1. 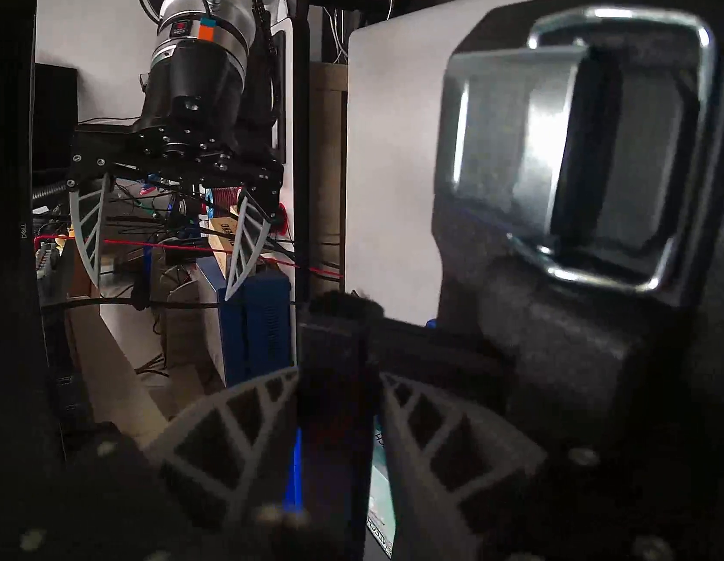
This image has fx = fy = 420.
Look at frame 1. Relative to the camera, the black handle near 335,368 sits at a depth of 0.10 meters.
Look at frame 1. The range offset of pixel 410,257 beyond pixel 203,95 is 0.25 meters.
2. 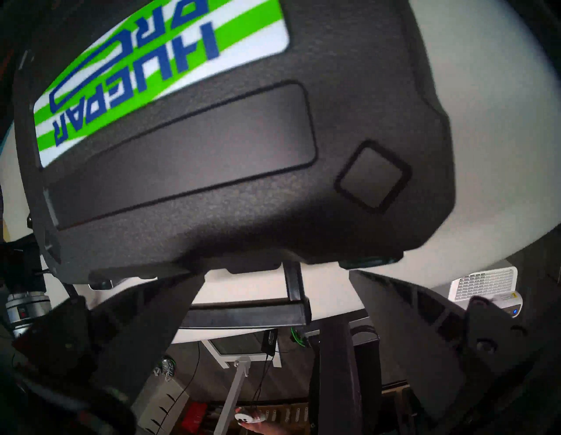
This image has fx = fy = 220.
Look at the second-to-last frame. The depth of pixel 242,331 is 0.79 meters.
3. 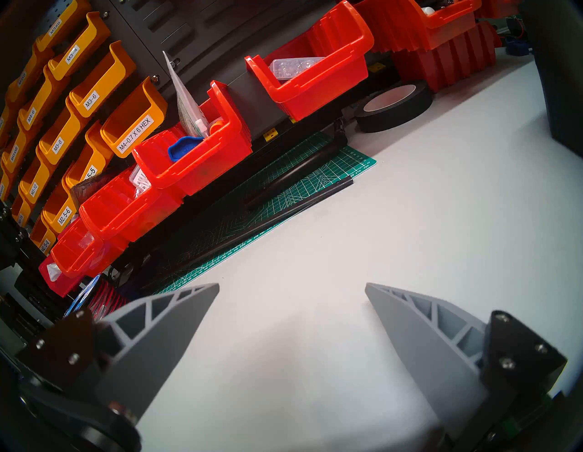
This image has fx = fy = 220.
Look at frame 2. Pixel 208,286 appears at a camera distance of 0.24 meters.
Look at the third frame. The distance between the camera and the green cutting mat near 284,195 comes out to 0.30 meters.
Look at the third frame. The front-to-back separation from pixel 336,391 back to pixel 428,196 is 0.06 meters.
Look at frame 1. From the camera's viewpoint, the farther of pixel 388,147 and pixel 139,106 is pixel 139,106.
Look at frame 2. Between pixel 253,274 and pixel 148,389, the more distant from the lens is pixel 148,389.
